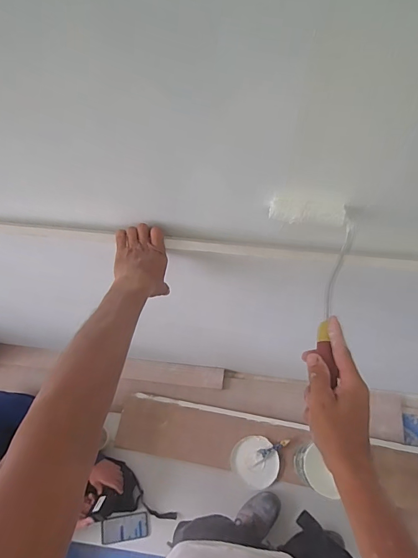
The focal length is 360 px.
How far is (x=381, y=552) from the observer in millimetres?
320

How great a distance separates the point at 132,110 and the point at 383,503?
0.617 m

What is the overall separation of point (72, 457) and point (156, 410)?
3.636ft

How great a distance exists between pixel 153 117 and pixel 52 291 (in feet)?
4.240

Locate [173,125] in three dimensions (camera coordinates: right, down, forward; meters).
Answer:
(-0.063, -0.275, 0.646)

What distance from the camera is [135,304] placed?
46.8cm

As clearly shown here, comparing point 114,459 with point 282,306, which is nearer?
point 282,306

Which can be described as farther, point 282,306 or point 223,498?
point 223,498

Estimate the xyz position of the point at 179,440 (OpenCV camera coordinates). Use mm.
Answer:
(-106, 587, 1315)

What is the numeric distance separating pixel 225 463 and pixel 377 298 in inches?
36.87

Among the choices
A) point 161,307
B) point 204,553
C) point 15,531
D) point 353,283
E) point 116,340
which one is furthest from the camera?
point 353,283

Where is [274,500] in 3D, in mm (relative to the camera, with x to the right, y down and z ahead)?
(219, 744, 1218)

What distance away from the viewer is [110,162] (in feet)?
1.985

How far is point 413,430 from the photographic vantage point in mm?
1368

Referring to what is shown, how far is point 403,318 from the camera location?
1.571m

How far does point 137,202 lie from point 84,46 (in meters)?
0.240

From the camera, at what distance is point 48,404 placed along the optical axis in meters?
0.311

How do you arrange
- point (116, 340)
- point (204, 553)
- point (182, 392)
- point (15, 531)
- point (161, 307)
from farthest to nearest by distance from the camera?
point (182, 392) → point (161, 307) → point (204, 553) → point (116, 340) → point (15, 531)

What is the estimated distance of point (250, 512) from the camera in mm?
1206

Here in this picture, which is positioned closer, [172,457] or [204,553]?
[204,553]

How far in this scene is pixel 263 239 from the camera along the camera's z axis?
64.3 cm

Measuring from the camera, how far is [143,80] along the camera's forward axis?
58.8 cm

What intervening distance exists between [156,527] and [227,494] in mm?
260
